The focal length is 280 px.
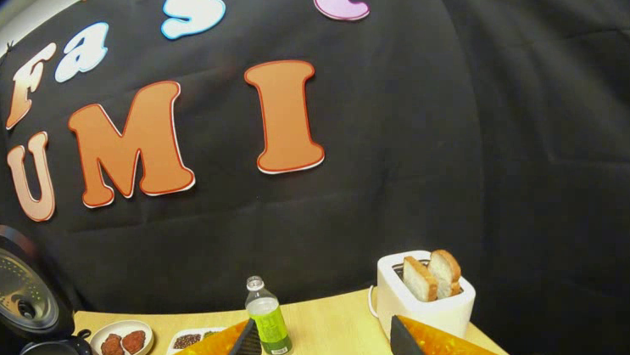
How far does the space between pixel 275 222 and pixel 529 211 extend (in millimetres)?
658

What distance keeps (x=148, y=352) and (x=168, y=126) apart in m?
0.623

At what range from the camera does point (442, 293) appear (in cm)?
35.0

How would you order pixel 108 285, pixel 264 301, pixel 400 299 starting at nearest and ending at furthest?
pixel 400 299 < pixel 264 301 < pixel 108 285

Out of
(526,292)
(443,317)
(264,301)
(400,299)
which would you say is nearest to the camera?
(443,317)

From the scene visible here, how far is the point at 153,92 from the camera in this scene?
55.7 cm

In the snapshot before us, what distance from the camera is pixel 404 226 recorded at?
0.694 metres

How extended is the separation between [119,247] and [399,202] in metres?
0.790

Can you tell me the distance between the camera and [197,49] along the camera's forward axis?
0.567m

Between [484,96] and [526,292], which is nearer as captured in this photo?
[526,292]

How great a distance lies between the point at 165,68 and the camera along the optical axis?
1.830ft

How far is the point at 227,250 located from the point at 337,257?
0.285 m

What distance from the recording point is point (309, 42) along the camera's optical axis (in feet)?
2.003

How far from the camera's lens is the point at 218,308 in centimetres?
65.5

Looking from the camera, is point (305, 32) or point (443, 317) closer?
point (443, 317)

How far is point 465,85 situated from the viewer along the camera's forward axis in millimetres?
672

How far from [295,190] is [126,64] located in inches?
23.99

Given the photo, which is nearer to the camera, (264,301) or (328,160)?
(264,301)

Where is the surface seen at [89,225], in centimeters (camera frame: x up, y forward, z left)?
(-13.5, 56.9, 65.2)

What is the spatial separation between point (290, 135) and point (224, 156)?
0.165m

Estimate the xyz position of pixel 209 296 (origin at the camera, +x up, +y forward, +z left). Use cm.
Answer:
(-36.9, 64.6, 29.6)

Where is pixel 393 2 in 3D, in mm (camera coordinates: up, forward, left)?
(601, 624, -228)

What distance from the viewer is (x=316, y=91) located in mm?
626
